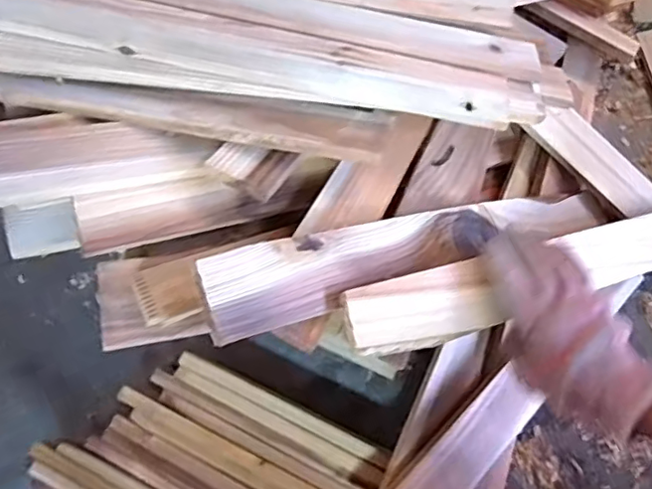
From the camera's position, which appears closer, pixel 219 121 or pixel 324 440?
pixel 219 121

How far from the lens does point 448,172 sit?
586mm

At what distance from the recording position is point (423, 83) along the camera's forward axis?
0.512 meters

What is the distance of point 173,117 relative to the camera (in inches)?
20.33

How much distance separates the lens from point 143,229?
1.705 feet

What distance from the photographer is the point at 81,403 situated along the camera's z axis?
0.747m

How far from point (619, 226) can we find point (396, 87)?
11.56 inches

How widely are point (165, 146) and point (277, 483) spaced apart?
355mm

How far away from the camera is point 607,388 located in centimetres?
42.3

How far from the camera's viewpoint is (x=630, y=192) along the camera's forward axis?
639 millimetres

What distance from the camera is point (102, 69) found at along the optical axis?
1.718 ft

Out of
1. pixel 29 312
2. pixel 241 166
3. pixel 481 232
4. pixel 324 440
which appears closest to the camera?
pixel 241 166

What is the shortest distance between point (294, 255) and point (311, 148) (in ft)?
0.334

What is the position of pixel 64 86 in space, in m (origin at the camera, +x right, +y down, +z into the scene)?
(-0.229, -0.143, 0.536)

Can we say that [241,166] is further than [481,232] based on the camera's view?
No

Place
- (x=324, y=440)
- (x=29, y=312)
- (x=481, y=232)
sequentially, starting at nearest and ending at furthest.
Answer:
(x=481, y=232), (x=324, y=440), (x=29, y=312)

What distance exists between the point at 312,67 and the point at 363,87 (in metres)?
0.050

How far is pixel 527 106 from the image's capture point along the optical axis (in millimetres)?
524

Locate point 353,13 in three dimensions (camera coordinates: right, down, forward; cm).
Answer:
(2.9, -23.8, 56.6)

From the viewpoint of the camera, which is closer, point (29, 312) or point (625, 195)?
point (625, 195)

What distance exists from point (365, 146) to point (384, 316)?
0.483 ft

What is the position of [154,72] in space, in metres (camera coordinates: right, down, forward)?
(-0.148, -0.155, 0.519)

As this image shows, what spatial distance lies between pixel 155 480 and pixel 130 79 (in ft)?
1.333
